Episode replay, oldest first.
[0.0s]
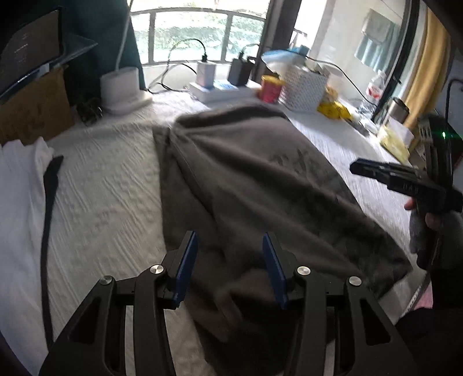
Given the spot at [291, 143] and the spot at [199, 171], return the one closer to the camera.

spot at [199, 171]

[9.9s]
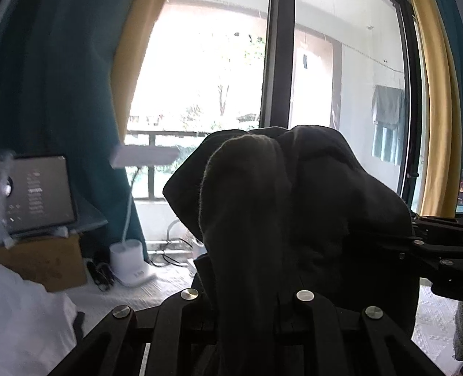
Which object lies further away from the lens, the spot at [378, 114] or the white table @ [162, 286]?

spot at [378, 114]

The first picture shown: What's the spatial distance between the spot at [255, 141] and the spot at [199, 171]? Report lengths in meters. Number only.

0.103

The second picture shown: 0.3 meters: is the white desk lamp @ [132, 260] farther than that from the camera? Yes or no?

Yes

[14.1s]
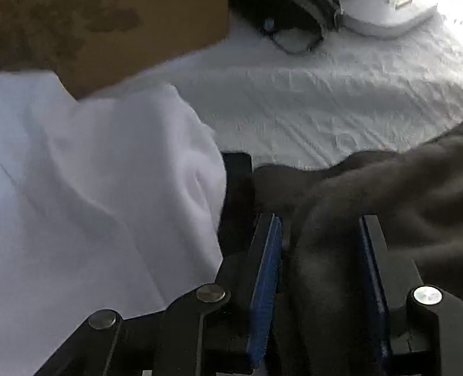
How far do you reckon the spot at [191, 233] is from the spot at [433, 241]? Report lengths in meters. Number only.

0.084

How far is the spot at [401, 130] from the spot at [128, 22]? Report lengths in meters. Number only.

0.161

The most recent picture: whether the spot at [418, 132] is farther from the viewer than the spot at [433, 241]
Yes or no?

Yes

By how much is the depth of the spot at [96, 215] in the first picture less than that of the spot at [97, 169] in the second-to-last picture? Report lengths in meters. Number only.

0.273

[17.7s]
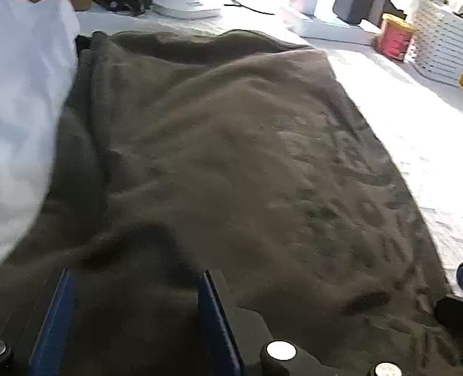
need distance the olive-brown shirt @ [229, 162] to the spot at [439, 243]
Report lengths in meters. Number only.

0.165

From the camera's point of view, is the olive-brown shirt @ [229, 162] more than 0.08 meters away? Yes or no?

Yes

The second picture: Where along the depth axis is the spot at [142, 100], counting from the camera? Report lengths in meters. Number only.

0.607

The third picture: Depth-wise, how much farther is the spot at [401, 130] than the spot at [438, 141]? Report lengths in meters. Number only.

0.029

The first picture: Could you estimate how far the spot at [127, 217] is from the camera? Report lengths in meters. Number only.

0.157

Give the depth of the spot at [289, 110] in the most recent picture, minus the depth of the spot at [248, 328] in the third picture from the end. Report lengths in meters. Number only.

0.201

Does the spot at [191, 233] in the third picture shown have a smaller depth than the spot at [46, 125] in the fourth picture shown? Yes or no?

Yes

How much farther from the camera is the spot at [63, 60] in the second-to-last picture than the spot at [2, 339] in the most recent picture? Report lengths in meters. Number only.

0.107

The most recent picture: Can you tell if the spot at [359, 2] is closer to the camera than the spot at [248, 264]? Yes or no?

No

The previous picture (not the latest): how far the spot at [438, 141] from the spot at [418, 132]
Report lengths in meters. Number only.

0.028

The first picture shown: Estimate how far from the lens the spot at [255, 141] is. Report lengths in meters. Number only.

0.240

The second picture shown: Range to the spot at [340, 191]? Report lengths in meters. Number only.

0.130

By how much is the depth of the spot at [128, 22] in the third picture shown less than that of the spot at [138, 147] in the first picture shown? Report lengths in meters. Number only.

0.040

